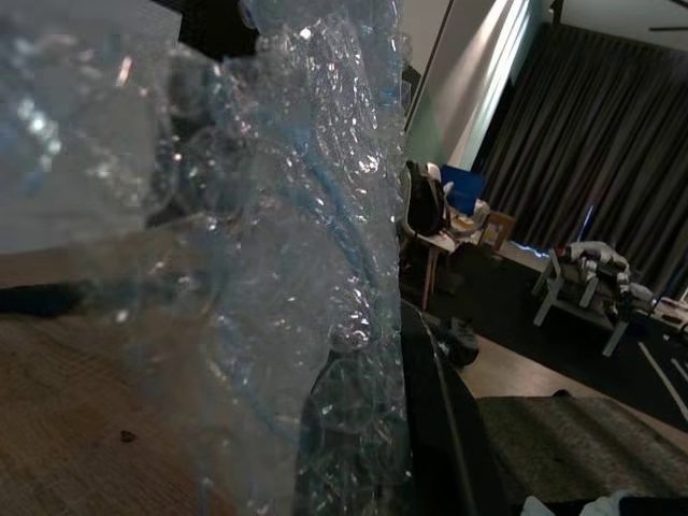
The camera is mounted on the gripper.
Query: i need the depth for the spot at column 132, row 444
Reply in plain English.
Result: In camera coordinates, the spot at column 132, row 444 has a depth of 28.0 centimeters.
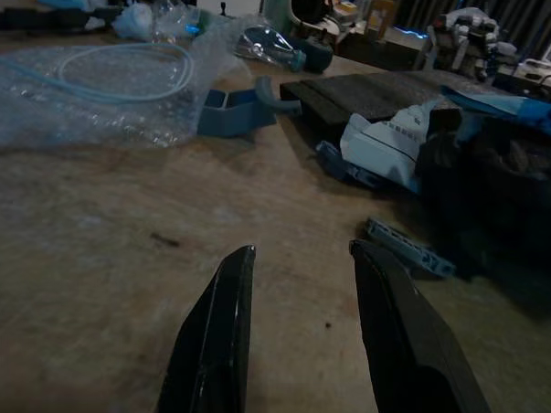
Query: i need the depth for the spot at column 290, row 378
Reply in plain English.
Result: In camera coordinates, the spot at column 290, row 378 has a depth of 14.8 centimeters.
